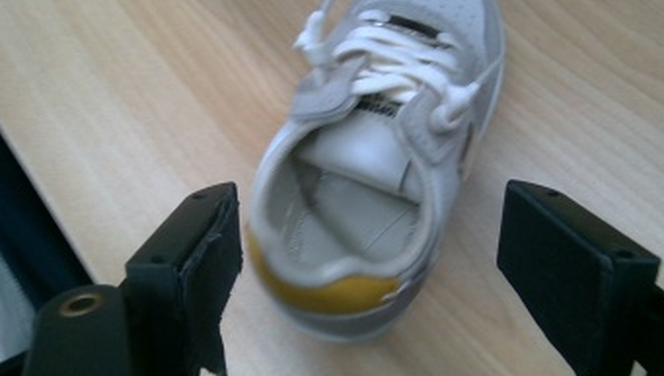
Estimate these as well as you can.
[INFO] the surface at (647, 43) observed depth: 0.191 metres.
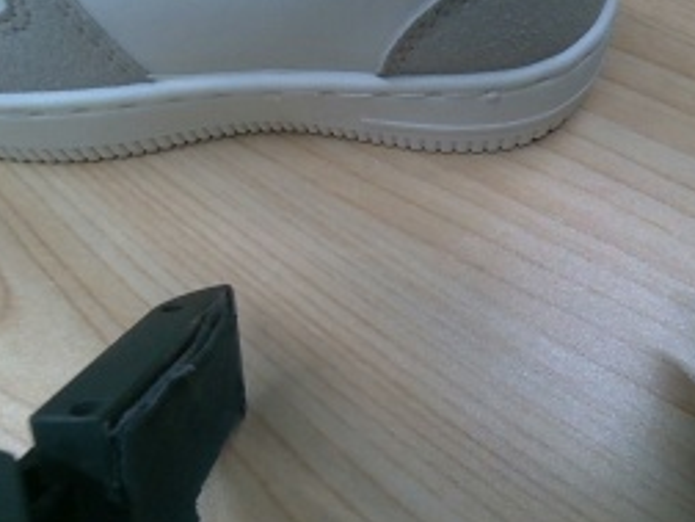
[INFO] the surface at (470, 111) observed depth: 0.114 metres.
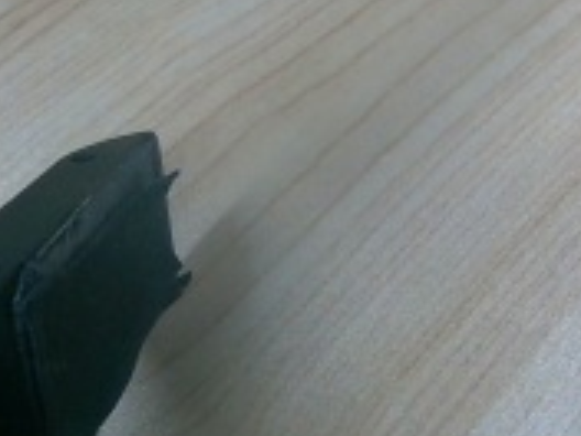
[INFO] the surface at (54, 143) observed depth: 0.124 metres.
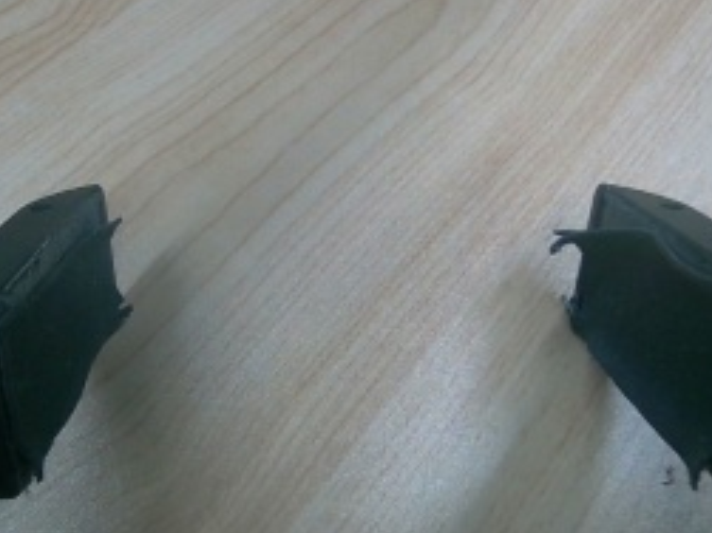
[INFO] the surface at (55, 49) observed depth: 0.123 metres.
